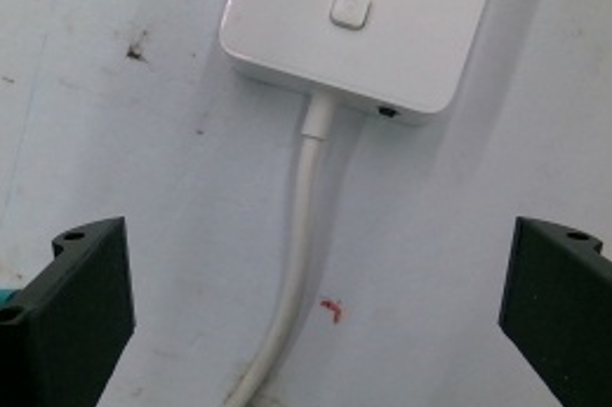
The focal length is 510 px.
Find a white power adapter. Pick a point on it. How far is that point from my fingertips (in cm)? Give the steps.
Where the fingertips would meet: pixel (316, 276), depth ≈ 11.4 cm
White power adapter: pixel (354, 27), depth ≈ 17.6 cm
Ahead = object depth − fingertip depth = 17.6 − 11.4 = 6.2 cm
Right of the fingertips ≈ 1.8 cm
Down from the fingertips ≈ -8.2 cm
Total distance = √(ahead² + right² + down²) = √(6.2² + 1.8² + (-8.2)²) = 10.4 cm
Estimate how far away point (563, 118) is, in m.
0.20
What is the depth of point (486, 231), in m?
0.21
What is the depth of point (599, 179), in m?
0.20
